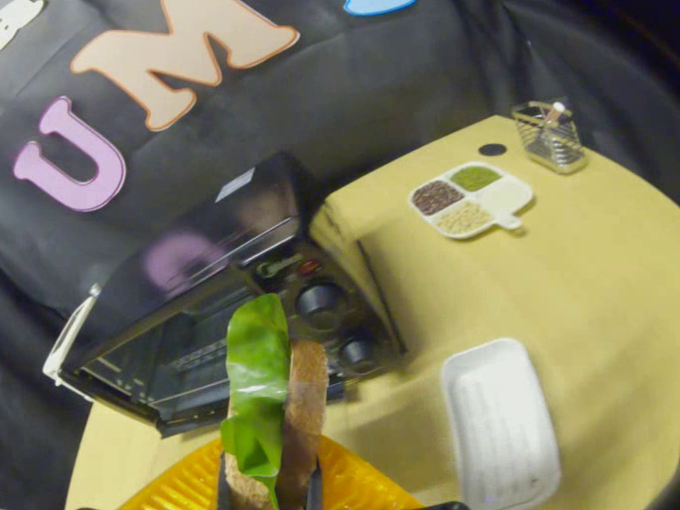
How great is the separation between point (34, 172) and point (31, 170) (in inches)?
0.47

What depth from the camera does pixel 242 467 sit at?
0.075 metres

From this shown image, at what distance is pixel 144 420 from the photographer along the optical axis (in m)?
0.282

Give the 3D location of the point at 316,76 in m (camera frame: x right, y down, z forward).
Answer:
(-0.021, -0.391, 0.531)

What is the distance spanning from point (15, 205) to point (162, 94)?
0.540m

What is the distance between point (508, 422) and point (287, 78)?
65.4 cm

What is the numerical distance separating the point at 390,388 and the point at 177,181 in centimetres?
62.0

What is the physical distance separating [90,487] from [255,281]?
0.570 m

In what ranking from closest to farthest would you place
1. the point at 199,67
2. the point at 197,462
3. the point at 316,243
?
the point at 197,462 → the point at 316,243 → the point at 199,67

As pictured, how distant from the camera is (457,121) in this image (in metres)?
0.612

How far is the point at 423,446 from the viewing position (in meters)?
0.218

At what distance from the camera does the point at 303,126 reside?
59.4cm

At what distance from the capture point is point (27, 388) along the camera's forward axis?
509 mm

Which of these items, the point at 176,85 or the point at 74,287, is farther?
the point at 74,287

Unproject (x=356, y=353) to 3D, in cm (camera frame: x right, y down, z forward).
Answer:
(1.4, 8.3, 23.1)

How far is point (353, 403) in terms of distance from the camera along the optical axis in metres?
0.278

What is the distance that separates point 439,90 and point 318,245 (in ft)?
1.927

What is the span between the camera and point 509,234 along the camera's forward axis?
34.9 cm

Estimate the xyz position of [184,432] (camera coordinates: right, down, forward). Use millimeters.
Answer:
(-174, 234, 292)

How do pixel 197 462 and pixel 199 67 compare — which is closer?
pixel 197 462

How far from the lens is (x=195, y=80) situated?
49.1cm

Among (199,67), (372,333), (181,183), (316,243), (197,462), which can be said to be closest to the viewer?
(197,462)

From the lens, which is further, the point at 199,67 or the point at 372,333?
the point at 199,67
